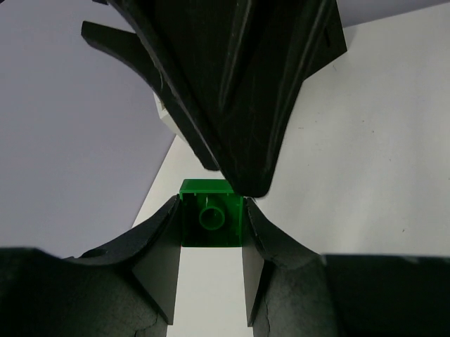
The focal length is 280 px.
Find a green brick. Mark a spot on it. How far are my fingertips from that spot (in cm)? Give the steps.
Where the fingertips would meet: at (213, 203), depth ≈ 14.9 cm
Green brick: at (211, 205), depth ≈ 13.2 cm
Ahead = object depth - fingertip depth = 13.2 - 14.9 = -1.7 cm
Right of the fingertips ≈ 0.0 cm
Down from the fingertips ≈ -0.1 cm
Straight-line distance = √(ahead² + right² + down²) = √((-1.7)² + 0.0² + (-0.1)²) = 1.7 cm
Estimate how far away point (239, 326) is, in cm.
38.4
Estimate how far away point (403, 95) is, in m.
0.437
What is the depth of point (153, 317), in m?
0.084
